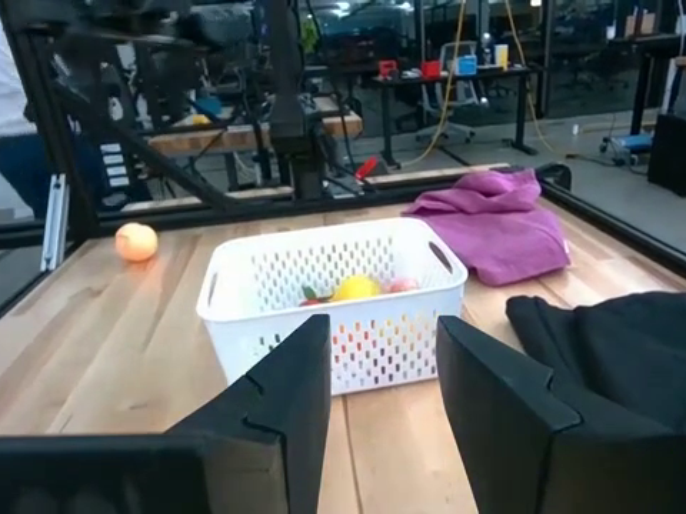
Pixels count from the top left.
Along the camera's viewing axis, the point at (329, 219) is 74 cm out.
Along the camera's viewing axis, the point at (555, 297) is 46 cm out.
Along the camera's viewing axis, the point at (92, 453) is 4 cm out.
Along the camera's viewing axis, the point at (167, 127) is 182 cm out.
Along the camera's viewing axis, the point at (139, 30) is 43 cm out.
